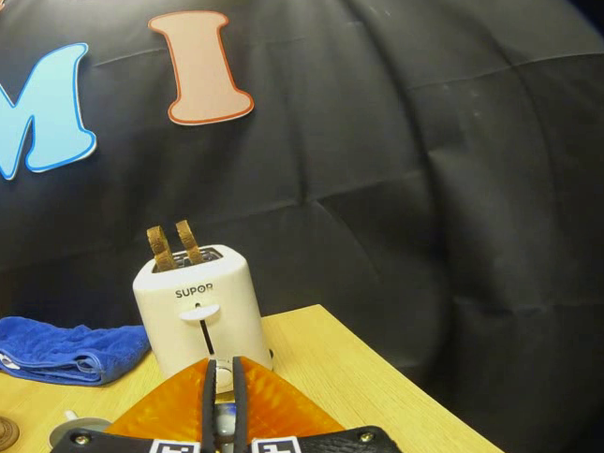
- Is the distance from the camera to the spot at (123, 250) smaller than the distance from the camera to the spot at (246, 332)? Return a boolean.
- false
- For this image, determine the depth of the spot at (169, 51). [centimeters]
- 46.3 centimeters from the camera.
- Estimate the distance that separates the spot at (123, 250) and the spot at (169, 237). [centimeters]
- Best guess: 8.8 centimeters.
- What's nearer the camera in this picture, the spot at (293, 131) or the spot at (62, 175)?
- It looks like the spot at (62, 175) is nearer.
- How far away does the spot at (169, 237) sit from the point where this was shot in centimeters?
- 47.9 centimeters, roughly.
- What is the depth value of the spot at (174, 111) in centimeters?
- It's about 47.4 centimeters away.
- Q: distance between the spot at (169, 51) and the spot at (174, 111) in centimeters?
- roughly 16.5 centimeters
